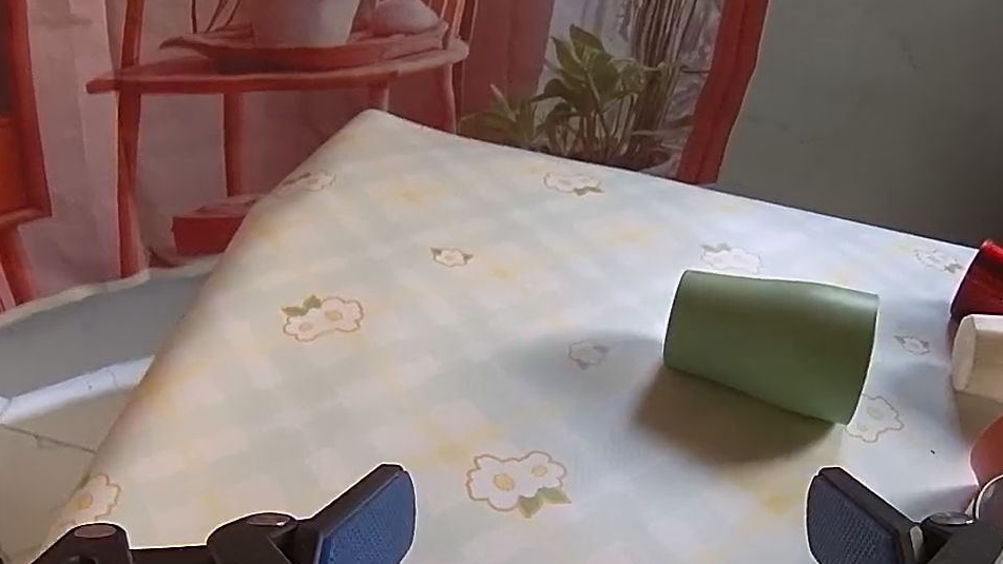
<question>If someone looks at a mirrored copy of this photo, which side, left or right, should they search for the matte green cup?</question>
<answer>left</answer>
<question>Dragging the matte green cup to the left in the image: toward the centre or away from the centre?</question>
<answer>toward the centre</answer>
